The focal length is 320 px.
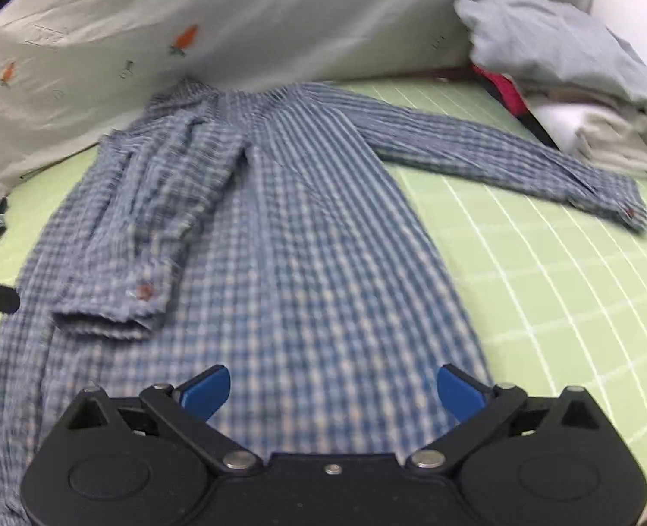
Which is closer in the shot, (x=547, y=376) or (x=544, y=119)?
(x=547, y=376)

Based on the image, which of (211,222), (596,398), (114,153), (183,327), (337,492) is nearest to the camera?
(337,492)

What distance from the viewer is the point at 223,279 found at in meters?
0.22

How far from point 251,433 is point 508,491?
132 millimetres

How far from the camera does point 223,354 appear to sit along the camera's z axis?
176 mm

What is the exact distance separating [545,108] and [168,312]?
1.467 feet

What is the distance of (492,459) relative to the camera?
4.7 centimetres

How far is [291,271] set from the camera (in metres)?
0.21

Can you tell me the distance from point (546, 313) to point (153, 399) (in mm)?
210

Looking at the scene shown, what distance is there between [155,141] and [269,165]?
191mm

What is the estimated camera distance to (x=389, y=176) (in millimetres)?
259

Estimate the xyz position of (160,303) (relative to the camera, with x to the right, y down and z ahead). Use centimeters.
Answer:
(-11.6, 2.7, 20.6)

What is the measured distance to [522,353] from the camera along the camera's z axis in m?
0.15

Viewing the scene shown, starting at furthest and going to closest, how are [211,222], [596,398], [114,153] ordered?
[114,153], [211,222], [596,398]

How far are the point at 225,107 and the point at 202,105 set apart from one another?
0.211 ft

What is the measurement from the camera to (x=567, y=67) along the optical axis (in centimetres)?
23.3

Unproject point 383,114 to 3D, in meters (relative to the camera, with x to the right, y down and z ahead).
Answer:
(0.072, -0.188, 0.366)

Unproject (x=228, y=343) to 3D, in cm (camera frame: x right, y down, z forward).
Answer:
(-5.7, 4.7, 18.1)

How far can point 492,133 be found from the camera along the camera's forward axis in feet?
1.03

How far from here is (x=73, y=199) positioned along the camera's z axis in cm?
30.2

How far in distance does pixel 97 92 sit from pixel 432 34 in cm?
67.1

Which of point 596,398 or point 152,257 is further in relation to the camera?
point 152,257

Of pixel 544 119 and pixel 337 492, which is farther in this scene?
pixel 544 119
